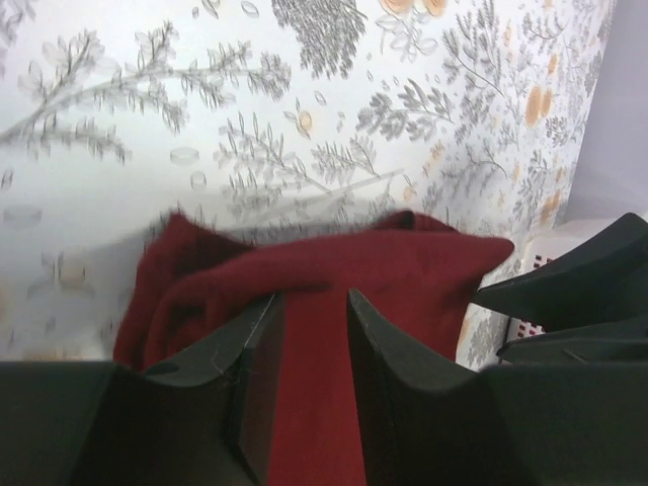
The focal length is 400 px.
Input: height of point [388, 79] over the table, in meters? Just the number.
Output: 0.000
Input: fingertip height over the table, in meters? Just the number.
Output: 0.046
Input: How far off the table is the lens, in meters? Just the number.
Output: 0.142
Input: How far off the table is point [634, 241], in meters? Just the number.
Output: 0.119
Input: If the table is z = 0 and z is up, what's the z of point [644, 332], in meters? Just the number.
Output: 0.138
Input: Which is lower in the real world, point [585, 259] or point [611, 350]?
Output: point [585, 259]
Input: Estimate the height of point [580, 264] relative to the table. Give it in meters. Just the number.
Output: 0.097
